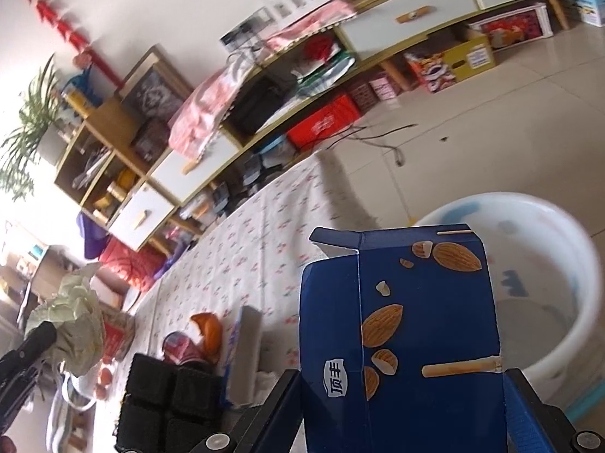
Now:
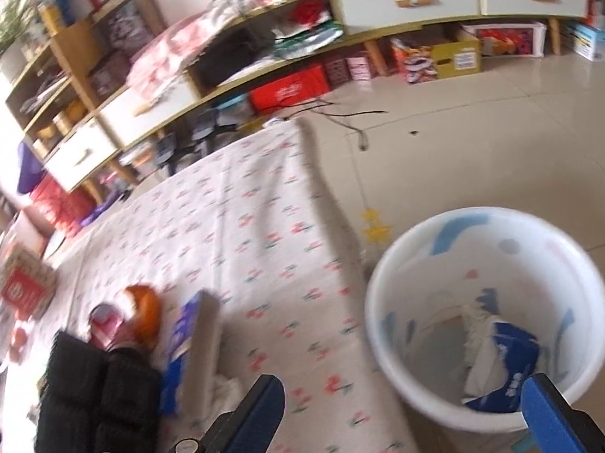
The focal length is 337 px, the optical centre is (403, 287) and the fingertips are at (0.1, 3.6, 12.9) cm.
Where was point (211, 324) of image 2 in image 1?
[254, 333]
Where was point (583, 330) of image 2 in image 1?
[582, 293]
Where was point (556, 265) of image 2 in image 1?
[551, 235]
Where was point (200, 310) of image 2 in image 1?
[242, 322]
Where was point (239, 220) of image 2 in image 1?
[277, 248]
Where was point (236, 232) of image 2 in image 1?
[274, 259]
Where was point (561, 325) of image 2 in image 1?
[572, 293]
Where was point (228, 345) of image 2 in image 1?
[272, 348]
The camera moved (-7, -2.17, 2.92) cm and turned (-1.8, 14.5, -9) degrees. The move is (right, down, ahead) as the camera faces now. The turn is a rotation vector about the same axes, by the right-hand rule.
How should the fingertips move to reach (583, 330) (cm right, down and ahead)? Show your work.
Same point in image 1: (582, 293)
Lens distortion: significant, but it mostly cancels in the depth
With the camera's turn undone = (582, 293) rotated by (1.8, -14.5, 9) degrees = (482, 301)
Disparity in x = 482 - 583 = -101 px
Pixels from centre = 482 - 403 = 79 px
Depth = (focal length * move right - pixels from centre * move ahead) / disparity = (337 * (-7) - 79 * 2.92) / (-101) = (-2359 - 230.68) / (-101) = -2589.68 / (-101) = 25.6 cm
Right of the camera: about 15.3 cm
Down from the camera: about 3.6 cm
From the fingertips = (right, down, depth) - fingertips = (15.3, 3.6, 25.6) - (0.1, 3.6, 12.9) = (15.2, 0.0, 12.7) cm
Is that point where the fingertips would close? no
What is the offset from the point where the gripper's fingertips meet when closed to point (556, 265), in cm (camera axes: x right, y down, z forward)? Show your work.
Same point in image 1: (551, 235)
Lens distortion: significant, but it mostly cancels in the depth
With the camera's turn undone = (551, 235) rotated by (1.8, -14.5, 9) degrees = (465, 244)
Disparity in x = 465 - 556 = -91 px
Pixels from centre = 465 - 403 = 62 px
Depth = (focal length * move right - pixels from centre * move ahead) / disparity = (337 * (-7) - 62 * 2.92) / (-91) = (-2359 - 181.04) / (-91) = -2540.04 / (-91) = 27.9 cm
Right of the camera: about 13.7 cm
Down from the camera: about -2.0 cm
From the fingertips = (right, down, depth) - fingertips = (13.7, -2.0, 27.9) - (0.1, 3.6, 12.9) = (13.6, -5.6, 15.0) cm
Is that point where the fingertips would close? no
